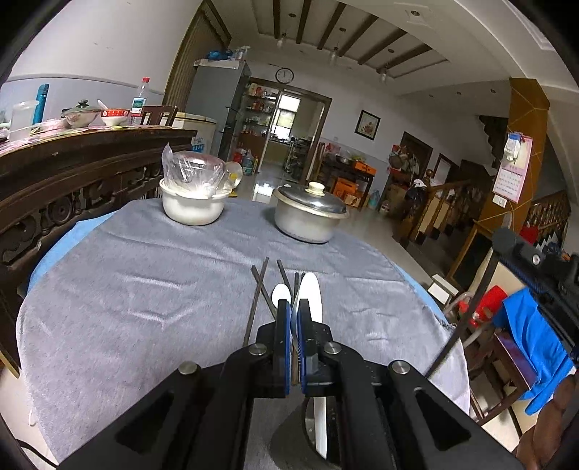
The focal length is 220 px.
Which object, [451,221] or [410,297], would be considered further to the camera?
[451,221]

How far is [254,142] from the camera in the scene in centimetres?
418.6

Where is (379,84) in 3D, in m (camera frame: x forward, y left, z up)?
(3.368, -1.870, 3.388)

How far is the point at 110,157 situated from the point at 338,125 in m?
4.654

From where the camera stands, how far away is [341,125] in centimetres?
408.2

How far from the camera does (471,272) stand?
1.693 m

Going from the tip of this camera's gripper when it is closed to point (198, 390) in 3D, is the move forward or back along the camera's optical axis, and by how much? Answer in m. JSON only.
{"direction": "back", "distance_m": 0.074}

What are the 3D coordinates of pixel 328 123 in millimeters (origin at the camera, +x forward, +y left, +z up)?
(4077, -829, 2602)

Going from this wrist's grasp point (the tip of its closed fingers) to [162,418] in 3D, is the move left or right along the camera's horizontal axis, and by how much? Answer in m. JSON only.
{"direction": "left", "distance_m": 0.038}

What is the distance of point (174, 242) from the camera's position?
15.68 inches

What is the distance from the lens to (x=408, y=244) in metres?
2.854

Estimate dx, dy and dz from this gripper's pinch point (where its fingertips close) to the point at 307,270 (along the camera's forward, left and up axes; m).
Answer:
(0.325, -0.039, -0.011)

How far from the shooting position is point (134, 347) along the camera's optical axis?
0.190 meters

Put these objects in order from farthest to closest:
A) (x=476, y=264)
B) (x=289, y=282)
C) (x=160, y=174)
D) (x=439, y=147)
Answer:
(x=439, y=147) > (x=476, y=264) > (x=160, y=174) > (x=289, y=282)

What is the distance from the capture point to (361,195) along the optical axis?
412.7 centimetres

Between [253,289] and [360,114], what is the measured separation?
489.2 centimetres

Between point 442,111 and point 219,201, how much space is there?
18.248 ft

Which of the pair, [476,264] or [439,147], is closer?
[476,264]

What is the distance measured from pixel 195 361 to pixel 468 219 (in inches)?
155.76

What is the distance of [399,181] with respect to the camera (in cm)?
455.8

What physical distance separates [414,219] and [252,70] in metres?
4.176

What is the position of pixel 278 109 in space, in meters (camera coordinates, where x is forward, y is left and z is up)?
(4.124, 0.230, 3.009)

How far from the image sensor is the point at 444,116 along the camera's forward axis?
3577 millimetres

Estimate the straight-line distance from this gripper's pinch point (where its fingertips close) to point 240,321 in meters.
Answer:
0.182

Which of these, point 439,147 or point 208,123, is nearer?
point 208,123

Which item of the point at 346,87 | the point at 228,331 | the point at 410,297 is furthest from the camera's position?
the point at 346,87

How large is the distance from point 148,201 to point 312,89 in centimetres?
455.2
